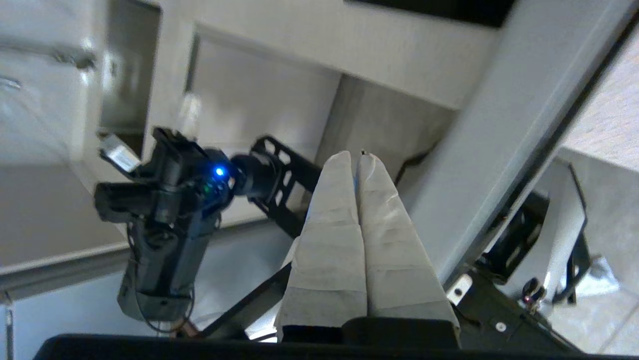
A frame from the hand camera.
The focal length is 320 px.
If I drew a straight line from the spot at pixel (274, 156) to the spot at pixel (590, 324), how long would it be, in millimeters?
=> 996 mm
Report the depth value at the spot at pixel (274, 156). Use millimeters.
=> 647 mm
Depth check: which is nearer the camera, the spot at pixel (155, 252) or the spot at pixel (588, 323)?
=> the spot at pixel (155, 252)
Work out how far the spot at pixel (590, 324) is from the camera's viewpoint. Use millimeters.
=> 895 mm
